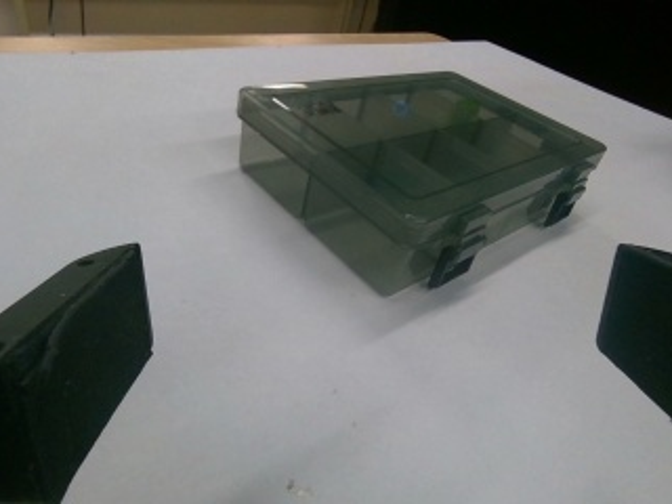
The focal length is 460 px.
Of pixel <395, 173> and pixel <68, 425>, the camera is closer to pixel <68, 425>.
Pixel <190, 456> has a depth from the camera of 13.9 cm.
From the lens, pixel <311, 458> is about 14.7 cm away.
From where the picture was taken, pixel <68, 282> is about 7.2 cm away.
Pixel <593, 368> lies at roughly 20.7 cm from the camera.
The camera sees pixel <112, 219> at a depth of 21.3 cm.
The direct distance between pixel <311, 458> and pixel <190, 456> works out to 3.8 cm.
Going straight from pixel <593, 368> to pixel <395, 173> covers 12.6 cm.
